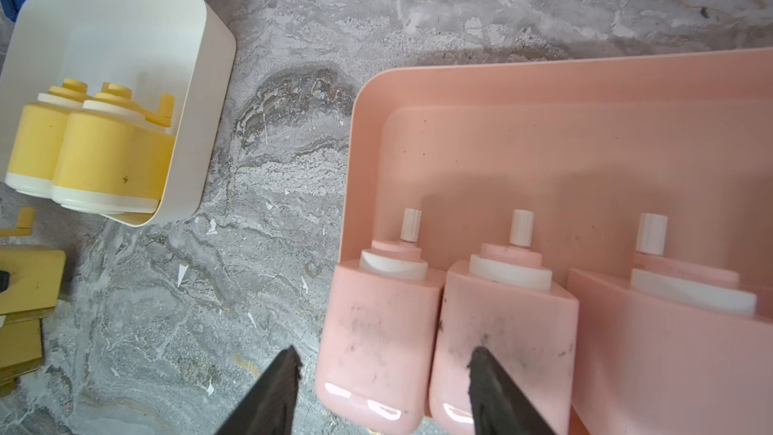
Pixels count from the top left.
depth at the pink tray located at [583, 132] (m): 0.195
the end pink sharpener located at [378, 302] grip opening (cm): 5.2
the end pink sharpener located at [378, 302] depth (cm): 14.0
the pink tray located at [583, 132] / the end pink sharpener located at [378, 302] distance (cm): 16.1
